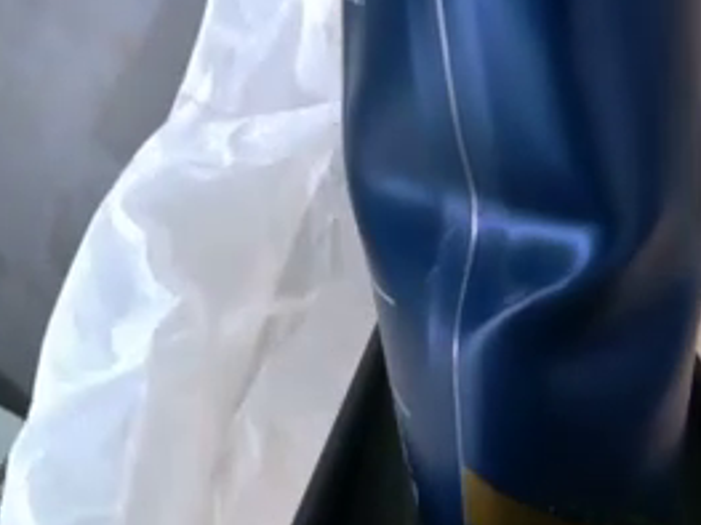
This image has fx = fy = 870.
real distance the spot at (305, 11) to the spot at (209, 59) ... 2.4 cm
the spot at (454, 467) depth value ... 6.9 cm
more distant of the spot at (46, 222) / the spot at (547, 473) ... the spot at (46, 222)
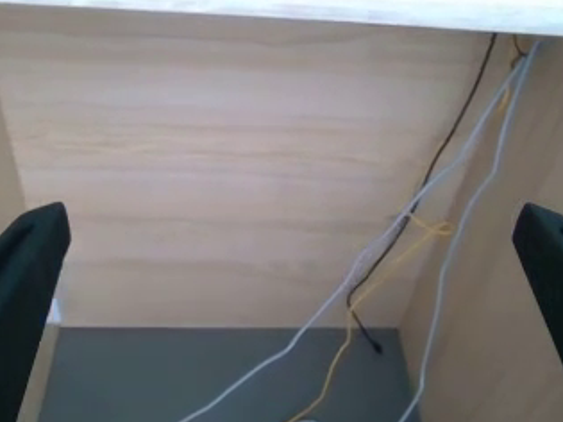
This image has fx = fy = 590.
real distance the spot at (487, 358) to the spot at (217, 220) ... 48.3 cm
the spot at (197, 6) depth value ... 26.3 cm
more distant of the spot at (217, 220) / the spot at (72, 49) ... the spot at (217, 220)
